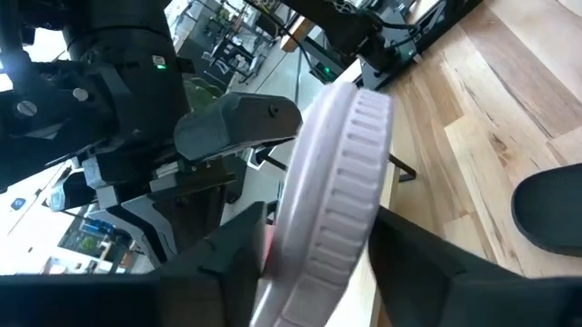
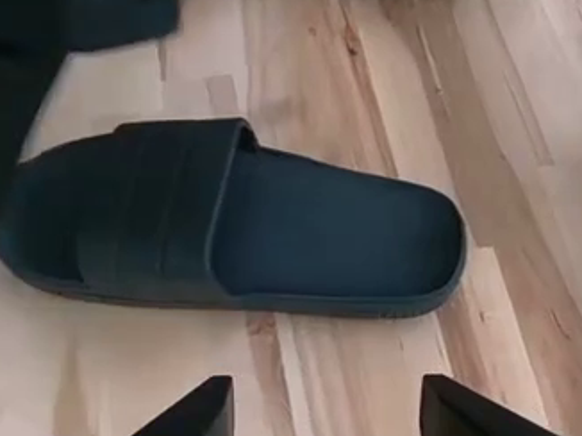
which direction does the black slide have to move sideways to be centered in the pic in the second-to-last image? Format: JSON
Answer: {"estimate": "left"}
